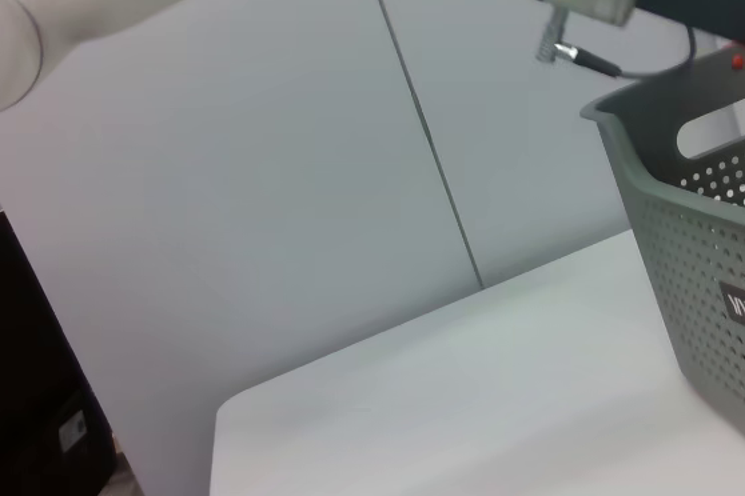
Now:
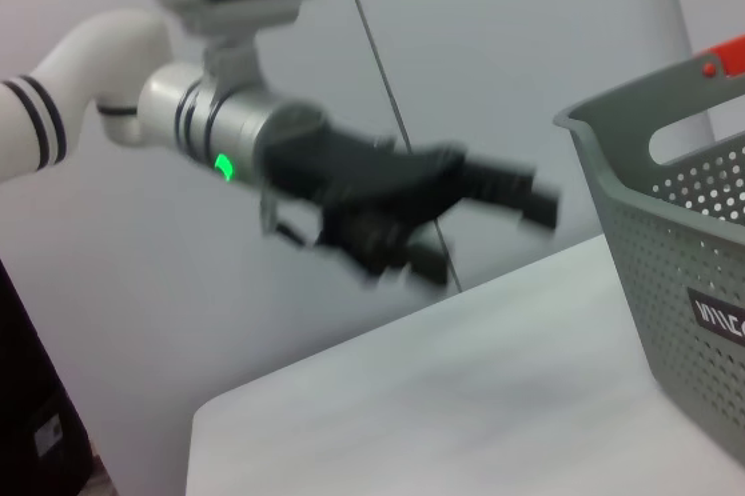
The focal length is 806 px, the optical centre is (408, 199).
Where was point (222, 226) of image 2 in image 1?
[244, 222]
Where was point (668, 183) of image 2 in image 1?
[696, 177]
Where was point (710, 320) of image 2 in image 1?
[743, 314]
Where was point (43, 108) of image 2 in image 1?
moved
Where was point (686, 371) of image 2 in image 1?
[717, 366]
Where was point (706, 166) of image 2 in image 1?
[735, 159]
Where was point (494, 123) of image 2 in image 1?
[517, 119]
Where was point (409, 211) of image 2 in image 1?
moved
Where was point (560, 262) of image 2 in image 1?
[583, 258]
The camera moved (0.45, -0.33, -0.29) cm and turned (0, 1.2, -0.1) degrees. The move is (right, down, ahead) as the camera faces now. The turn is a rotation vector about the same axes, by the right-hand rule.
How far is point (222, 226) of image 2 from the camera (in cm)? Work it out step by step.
Match in image 1: (244, 222)
Lens distortion: small
Without the rotation = (244, 222) rotated by (0, -1.2, 0.1) degrees = (226, 222)
Shift in x = 226 − 222 = 4 px, too small to triangulate
Estimated depth ≈ 75.1 cm
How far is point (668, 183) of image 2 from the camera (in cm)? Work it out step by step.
Match in image 1: (696, 177)
Lens distortion: small
Without the rotation = (696, 177) rotated by (0, -1.2, 0.1) degrees = (677, 178)
Shift in x = 677 − 668 = 9 px, too small to triangulate
Estimated depth ≈ 53.7 cm
